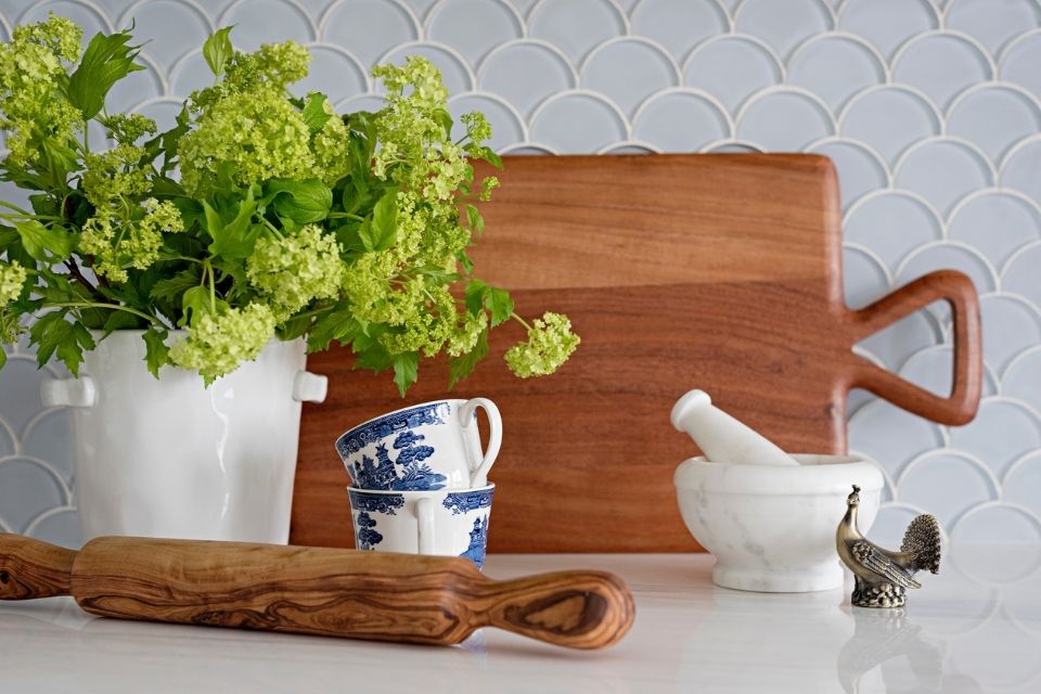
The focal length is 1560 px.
what depth is the blue and white teacup seen at column 423, row 448 at
[A] 38.2 in
[B] 22.7 in
A
Find the distance between the marble pestle and the camera.
[A] 18.2 in
[B] 40.0 in
B
how far away is the white ceramic vase from the camera in this shot
[A] 38.7 in
[B] 19.0 in
A
